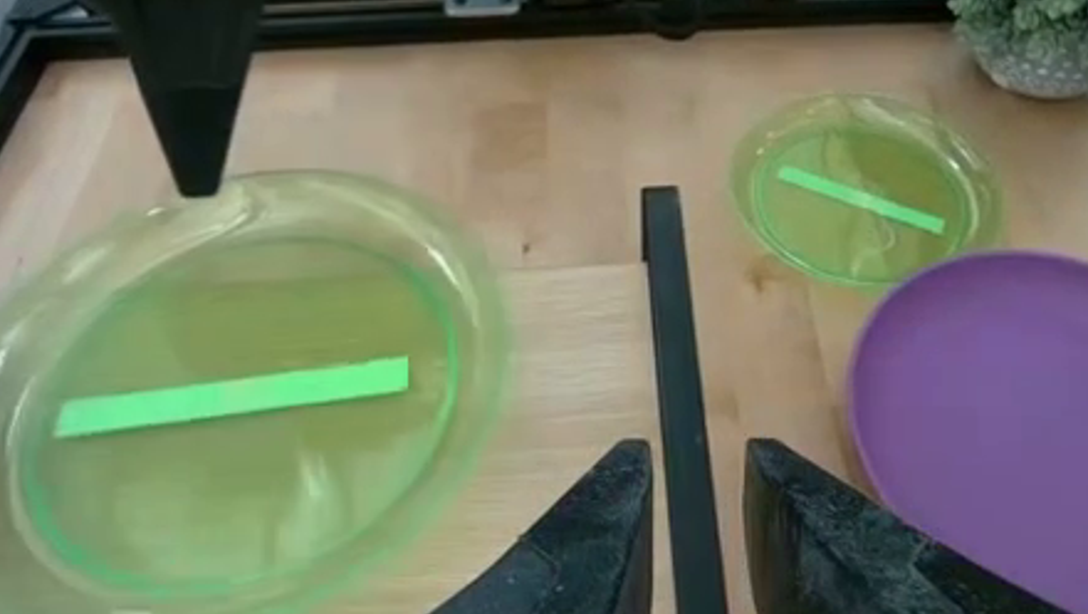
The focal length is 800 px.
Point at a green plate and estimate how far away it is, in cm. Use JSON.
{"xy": [859, 184], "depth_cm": 47.4}
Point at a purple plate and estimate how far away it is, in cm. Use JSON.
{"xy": [1066, 434], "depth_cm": 37.7}
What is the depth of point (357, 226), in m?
0.27
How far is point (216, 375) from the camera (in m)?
0.24
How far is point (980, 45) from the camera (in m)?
0.49
